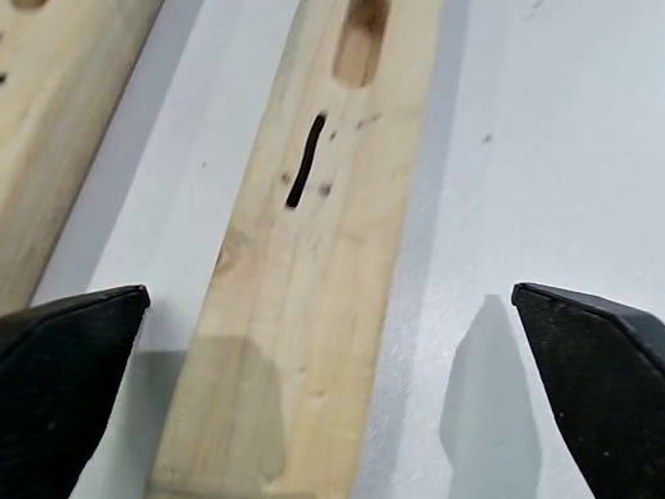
Question: From where this photo was taken, how far away is point x=331, y=206?
Answer: 9.4 centimeters

Question: distance from camera to point x=132, y=173?
Answer: 12.5 centimeters

Question: How far from point x=315, y=222 is point x=331, y=206?
Answer: 0.6 centimeters

Question: Out of point x=415, y=310 and point x=250, y=345, which one is the farther away?
Answer: point x=415, y=310

Question: What's the z-distance of point x=315, y=222 from the camera?
Answer: 9.2 centimeters

Question: How far into the scene is point x=302, y=290, counting from the camera?
Answer: 8.7 centimeters

